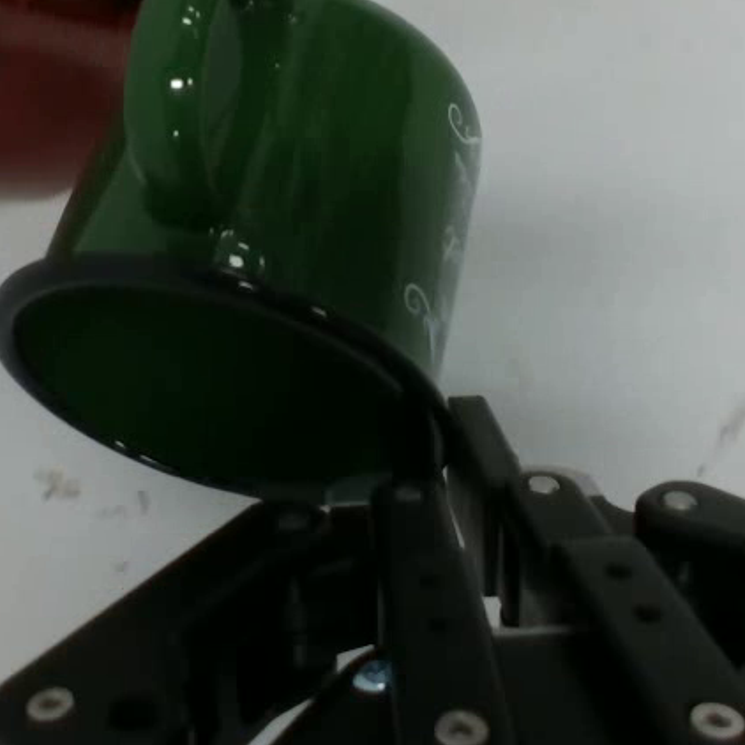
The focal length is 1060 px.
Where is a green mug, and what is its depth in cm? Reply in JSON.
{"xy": [293, 233], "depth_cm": 17.0}
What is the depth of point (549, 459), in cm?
28.9
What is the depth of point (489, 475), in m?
0.158
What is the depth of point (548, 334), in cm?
28.7
